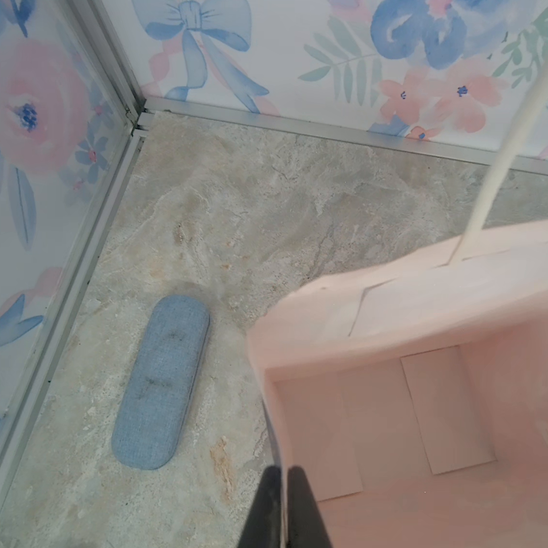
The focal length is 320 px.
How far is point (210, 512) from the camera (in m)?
0.312
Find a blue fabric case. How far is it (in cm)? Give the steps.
Position in the image: (157, 395)
Edges: (131, 373), (192, 391)
Span in pixels = sqrt((192 - 131)^2 + (391 - 373)^2) = 64 px
Real span: about 6.0 cm
Distance from the camera = focal length * real span / span in pixels = 320 * 6.0 / 64 = 30.0 cm
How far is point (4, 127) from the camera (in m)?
0.330
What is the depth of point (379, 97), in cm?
42.0
